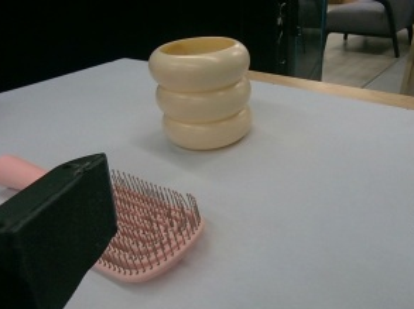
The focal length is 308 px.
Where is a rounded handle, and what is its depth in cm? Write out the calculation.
Location: (13, 171)
Endpoints: (11, 188), (21, 158)
Span in the image = √((21 − 11)² + (188 − 158)²) = 32 px
Physical span ≈ 2.8 cm
Distance from the camera = focal length × physical span / span in the image = 308 × 2.8 / 32 = 26.9 cm
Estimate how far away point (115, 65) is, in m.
0.649
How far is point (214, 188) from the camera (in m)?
0.277
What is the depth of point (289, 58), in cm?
169.6
